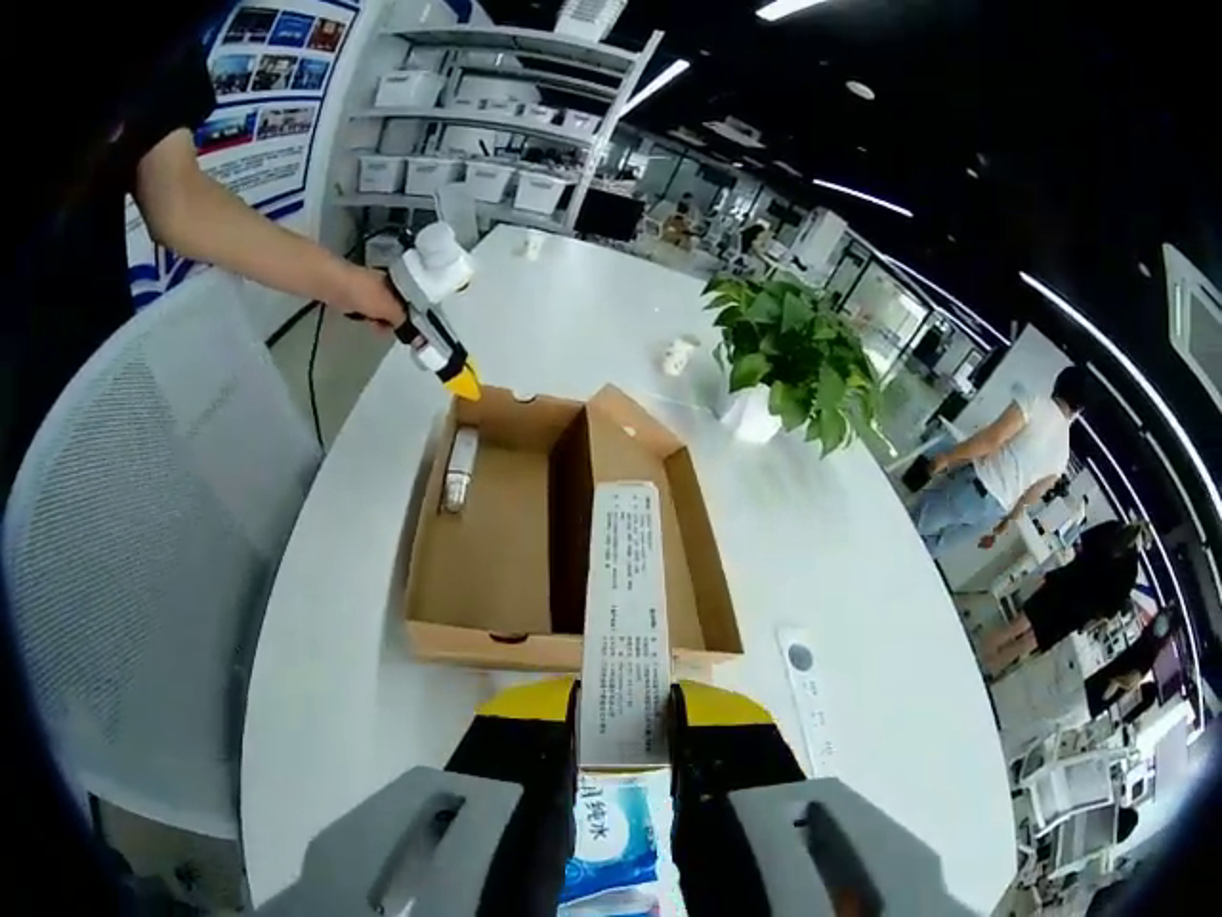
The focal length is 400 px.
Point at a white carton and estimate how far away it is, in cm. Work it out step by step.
Position in the image: (625, 648)
Endpoints: (585, 625), (667, 625)
Size in pixels = 667 − 585 = 82 px
Real size ≈ 2.6 cm
Distance from the camera = focal length × real size / size in pixels = 400 × 2.6 / 82 = 12.7 cm
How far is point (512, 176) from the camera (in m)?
1.707
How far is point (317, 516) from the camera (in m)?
0.334
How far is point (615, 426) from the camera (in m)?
0.501
